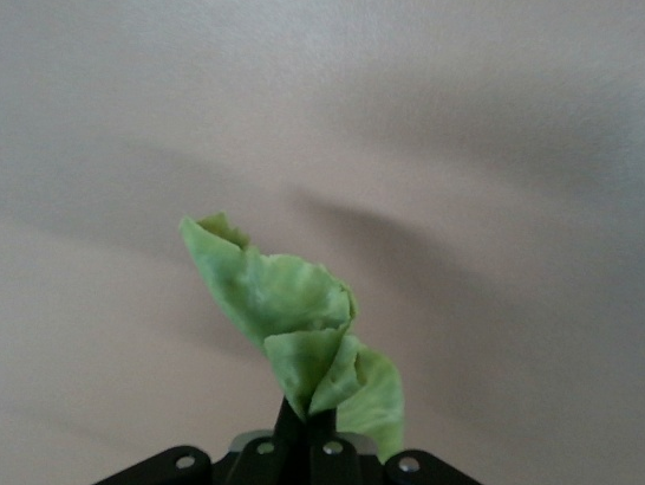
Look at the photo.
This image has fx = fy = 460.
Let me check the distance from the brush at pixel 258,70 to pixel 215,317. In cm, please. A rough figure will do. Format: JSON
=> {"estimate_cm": null}
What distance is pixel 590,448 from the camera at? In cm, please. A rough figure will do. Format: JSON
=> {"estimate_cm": 26}
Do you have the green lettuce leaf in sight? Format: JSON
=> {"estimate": true}
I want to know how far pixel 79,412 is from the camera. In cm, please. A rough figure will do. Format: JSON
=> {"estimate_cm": 32}
